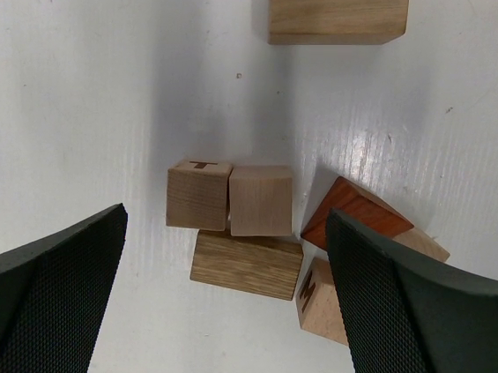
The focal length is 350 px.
If the photo were mistakenly rotated 180 degrees and then flipped top-to-bottom, which side of centre would the longer tan block near <328, 3> be on, left or right? Answer in JSON.
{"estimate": "left"}

Discarding the one that sits higher in the picture, which of the reddish-brown block near <345, 197> or the longer tan block near <328, 3> is kept? Answer in JSON.
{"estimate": "the reddish-brown block"}

Would the centre of the photo get closer to the reddish-brown block near <345, 197> if the reddish-brown block near <345, 197> were nudged slightly leftward? Answer in JSON.
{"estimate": "yes"}

An arm moving in from the image's right side grabs the first object it reaches horizontally. Which is it, the longer tan block near <328, 3> or the plain cube near <196, 188>? Answer in JSON.
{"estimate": "the longer tan block"}

If someone pokes the right side of the plain cube near <196, 188> from the camera's perspective, does it slide closer or farther with respect to the reddish-brown block near <345, 197>? Answer in JSON.
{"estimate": "farther"}

